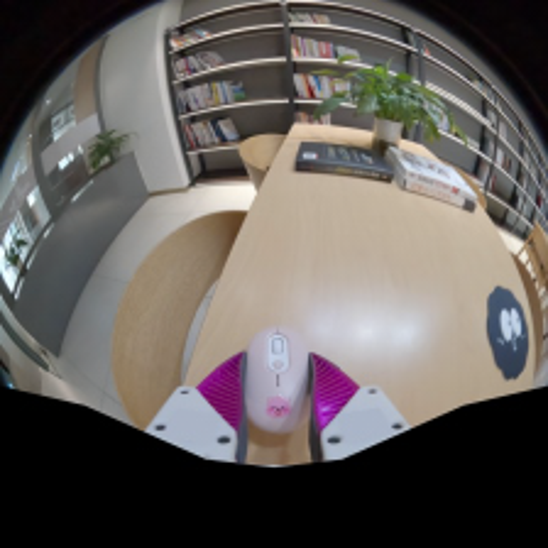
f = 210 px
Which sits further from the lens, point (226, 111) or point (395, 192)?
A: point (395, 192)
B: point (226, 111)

B

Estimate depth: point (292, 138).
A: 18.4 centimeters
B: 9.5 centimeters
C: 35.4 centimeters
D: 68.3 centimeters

D

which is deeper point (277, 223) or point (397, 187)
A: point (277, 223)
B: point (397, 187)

B

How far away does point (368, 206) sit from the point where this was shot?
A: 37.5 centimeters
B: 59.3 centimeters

A

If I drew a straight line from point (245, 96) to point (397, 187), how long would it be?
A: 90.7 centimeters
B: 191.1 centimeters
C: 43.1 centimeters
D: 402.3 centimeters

B

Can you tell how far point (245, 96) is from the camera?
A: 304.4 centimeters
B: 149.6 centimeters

B

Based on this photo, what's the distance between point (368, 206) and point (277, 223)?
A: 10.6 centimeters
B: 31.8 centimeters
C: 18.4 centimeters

C

